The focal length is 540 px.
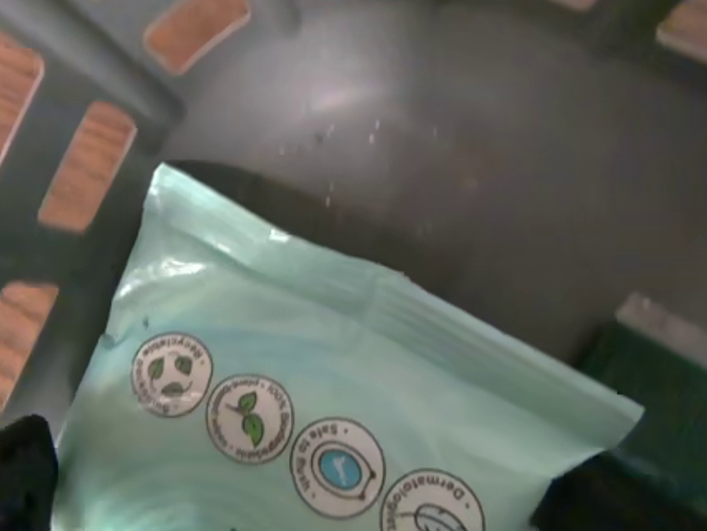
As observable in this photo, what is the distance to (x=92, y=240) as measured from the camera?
9.0 centimetres

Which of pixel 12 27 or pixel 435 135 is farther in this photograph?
pixel 435 135

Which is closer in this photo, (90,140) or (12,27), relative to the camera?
(12,27)

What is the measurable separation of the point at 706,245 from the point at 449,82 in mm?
51

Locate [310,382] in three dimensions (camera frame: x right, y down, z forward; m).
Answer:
(-0.007, 0.018, 0.085)

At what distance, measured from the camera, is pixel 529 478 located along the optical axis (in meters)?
0.083

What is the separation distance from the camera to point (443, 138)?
98 millimetres

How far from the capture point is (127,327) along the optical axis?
90mm

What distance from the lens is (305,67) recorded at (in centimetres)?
9.6

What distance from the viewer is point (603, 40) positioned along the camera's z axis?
90 millimetres

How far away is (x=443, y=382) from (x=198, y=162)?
2.26 inches

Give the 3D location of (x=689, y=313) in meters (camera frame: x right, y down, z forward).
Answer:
(0.055, 0.008, 0.095)

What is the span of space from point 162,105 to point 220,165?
1.5 cm

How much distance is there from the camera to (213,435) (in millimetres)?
85

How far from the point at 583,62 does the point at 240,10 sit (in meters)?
0.057

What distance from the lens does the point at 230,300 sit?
90 millimetres

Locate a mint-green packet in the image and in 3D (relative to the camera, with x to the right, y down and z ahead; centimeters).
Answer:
(315, 350), at (-0.6, 1.4, 8.6)
